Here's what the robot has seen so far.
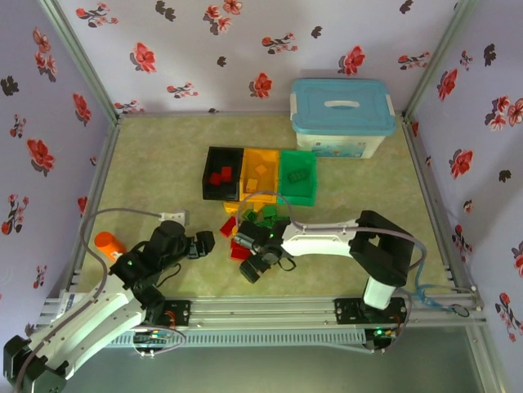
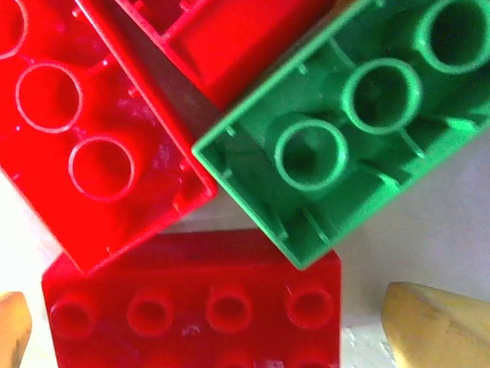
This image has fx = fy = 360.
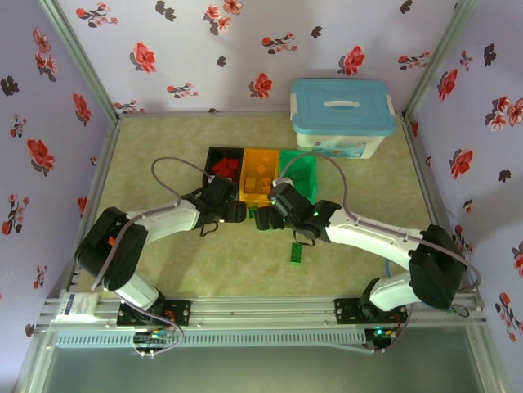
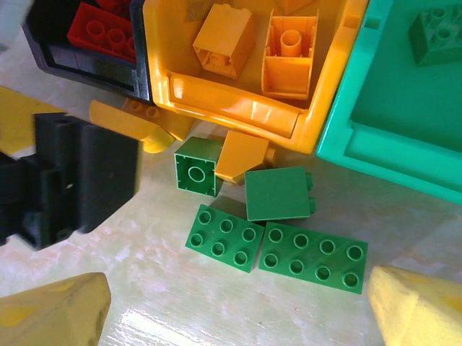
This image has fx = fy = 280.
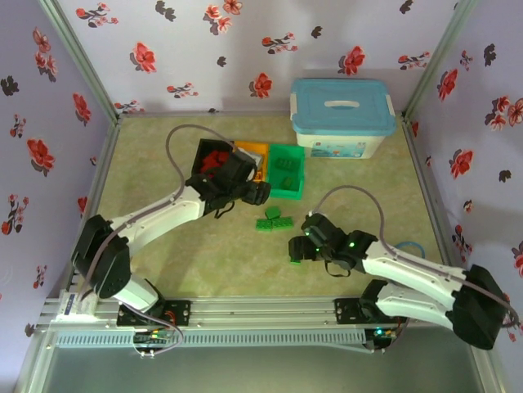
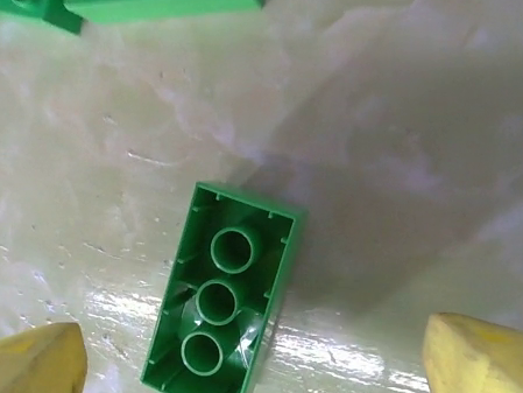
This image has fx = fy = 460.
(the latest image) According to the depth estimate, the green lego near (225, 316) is 0.134 m from the camera.
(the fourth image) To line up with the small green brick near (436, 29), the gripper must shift right.
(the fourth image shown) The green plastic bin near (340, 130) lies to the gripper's right.
